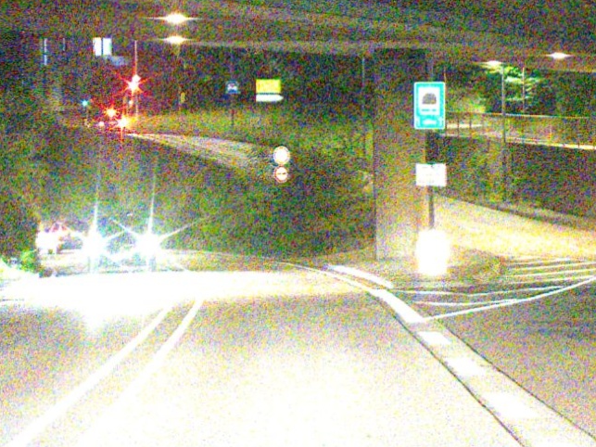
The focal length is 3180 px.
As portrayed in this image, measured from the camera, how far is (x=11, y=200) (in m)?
72.4

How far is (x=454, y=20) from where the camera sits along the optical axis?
234 feet

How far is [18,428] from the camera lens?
2365cm

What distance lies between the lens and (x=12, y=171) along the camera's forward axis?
72342 millimetres
